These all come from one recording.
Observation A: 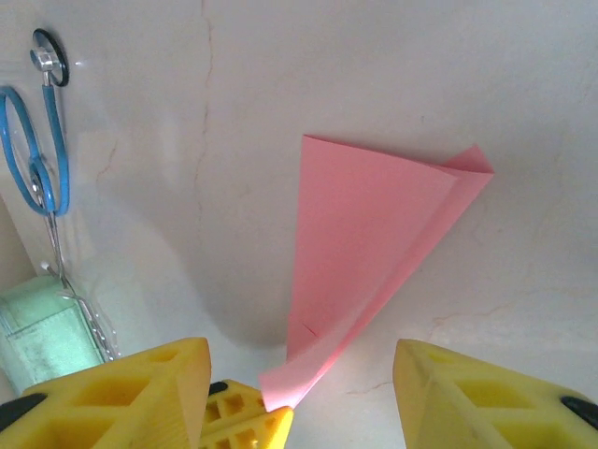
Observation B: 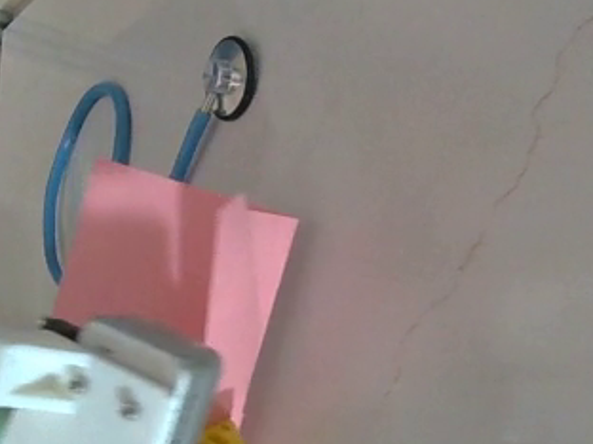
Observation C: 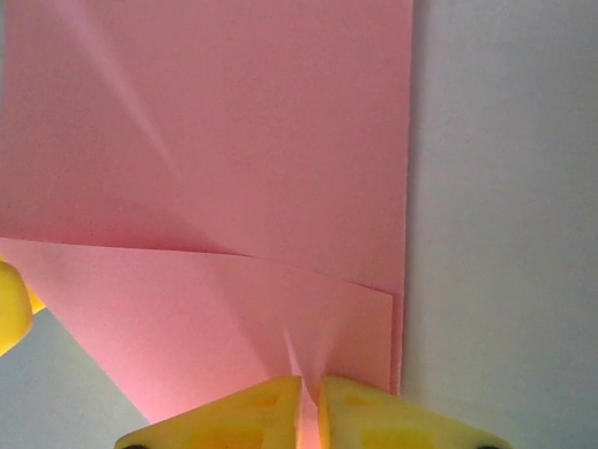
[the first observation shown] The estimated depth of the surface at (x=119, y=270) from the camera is 0.38 m.
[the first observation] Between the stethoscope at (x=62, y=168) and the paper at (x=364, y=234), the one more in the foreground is the paper.
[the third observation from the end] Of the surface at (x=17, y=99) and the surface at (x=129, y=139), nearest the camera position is the surface at (x=129, y=139).
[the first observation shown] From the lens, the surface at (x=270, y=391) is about 0.21 m away.
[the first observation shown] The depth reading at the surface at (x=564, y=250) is 0.12 m.
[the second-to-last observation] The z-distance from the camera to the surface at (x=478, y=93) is 0.29 m.
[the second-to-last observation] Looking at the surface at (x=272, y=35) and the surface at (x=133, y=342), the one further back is the surface at (x=272, y=35).
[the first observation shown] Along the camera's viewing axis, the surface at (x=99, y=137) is 0.31 m out.
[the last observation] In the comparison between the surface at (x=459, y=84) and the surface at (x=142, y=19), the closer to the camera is the surface at (x=459, y=84).
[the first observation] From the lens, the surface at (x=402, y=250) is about 0.16 m away.
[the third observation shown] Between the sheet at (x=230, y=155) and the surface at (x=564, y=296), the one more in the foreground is the surface at (x=564, y=296).
